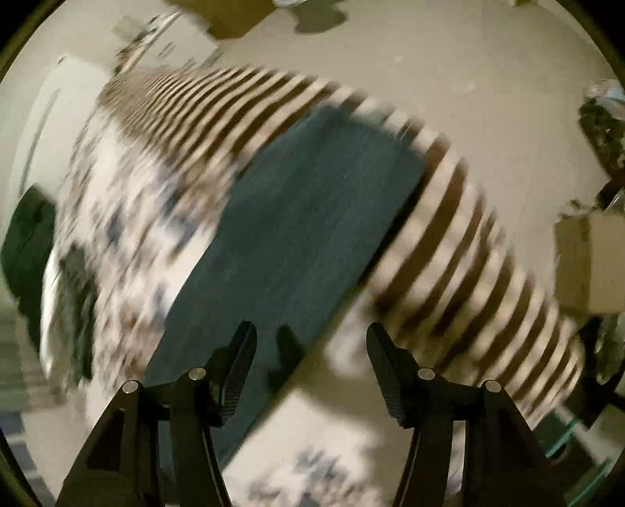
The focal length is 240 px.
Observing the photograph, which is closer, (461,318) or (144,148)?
(461,318)

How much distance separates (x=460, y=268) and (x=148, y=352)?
0.436m

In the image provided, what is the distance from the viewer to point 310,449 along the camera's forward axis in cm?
23.9

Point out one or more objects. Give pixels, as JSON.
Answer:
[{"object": "pants", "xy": [297, 218]}, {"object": "cardboard box", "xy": [590, 261]}]

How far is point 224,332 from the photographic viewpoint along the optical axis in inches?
9.70

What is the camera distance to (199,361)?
0.256 meters

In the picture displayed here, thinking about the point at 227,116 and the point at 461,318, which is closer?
the point at 461,318

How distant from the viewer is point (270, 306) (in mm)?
235

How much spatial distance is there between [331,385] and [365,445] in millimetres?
98

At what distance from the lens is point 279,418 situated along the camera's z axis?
0.251 meters

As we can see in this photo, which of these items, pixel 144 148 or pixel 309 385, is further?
pixel 144 148

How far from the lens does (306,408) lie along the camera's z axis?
0.798 ft

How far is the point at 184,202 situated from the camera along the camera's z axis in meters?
0.290

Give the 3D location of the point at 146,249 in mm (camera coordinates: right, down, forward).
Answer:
(-256, -22, 308)

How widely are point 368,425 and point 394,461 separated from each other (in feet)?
0.249

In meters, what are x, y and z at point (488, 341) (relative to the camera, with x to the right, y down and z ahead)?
(0.185, 0.082, 0.195)

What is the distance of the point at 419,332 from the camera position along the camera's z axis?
8.54 inches

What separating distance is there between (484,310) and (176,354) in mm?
370
